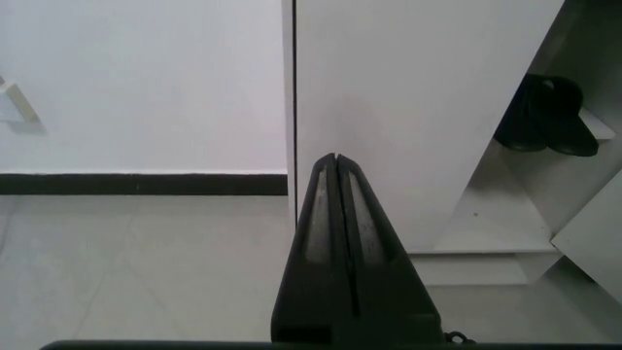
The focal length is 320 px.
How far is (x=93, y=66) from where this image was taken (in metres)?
0.565

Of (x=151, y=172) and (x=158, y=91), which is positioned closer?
(x=158, y=91)

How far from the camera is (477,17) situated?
272 mm

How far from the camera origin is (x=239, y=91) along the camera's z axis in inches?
23.87

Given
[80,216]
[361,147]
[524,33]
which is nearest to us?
[524,33]

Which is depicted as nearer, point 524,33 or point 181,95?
point 524,33

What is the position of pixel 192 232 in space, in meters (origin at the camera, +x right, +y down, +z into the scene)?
(-0.264, 0.123, 0.719)

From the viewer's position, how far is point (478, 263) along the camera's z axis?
2.183 ft

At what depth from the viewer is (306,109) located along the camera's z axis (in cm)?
32.5

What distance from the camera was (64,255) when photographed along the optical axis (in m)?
0.672

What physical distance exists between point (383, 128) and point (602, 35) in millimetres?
418

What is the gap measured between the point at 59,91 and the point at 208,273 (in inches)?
17.67

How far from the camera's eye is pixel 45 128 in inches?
25.78

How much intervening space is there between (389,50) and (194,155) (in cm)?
54.1

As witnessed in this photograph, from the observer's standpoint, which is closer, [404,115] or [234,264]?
[404,115]

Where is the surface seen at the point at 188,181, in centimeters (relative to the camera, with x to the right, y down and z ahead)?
(-29.0, 0.7, 75.8)

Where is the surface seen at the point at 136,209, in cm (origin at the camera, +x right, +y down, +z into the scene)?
(-41.5, 7.5, 76.0)

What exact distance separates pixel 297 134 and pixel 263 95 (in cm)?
29.8

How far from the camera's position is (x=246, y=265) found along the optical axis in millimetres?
667

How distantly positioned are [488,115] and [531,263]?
0.444 m

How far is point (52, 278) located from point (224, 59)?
1.825 ft

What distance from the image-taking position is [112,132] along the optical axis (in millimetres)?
666

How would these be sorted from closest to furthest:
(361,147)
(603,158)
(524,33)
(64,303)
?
1. (524,33)
2. (361,147)
3. (603,158)
4. (64,303)
